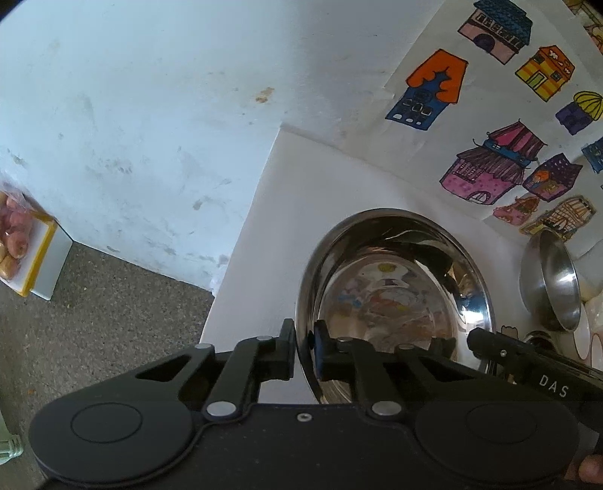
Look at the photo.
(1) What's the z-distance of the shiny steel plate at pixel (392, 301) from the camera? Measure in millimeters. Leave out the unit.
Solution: 192
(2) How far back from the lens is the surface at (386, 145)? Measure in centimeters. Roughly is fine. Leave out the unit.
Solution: 23
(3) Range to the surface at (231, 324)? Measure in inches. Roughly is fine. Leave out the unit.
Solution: 6
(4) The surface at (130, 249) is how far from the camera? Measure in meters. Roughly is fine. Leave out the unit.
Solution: 0.62
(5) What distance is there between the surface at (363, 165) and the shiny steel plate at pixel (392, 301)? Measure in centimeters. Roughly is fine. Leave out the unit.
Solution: 13
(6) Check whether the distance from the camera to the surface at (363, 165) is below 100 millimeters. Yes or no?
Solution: No
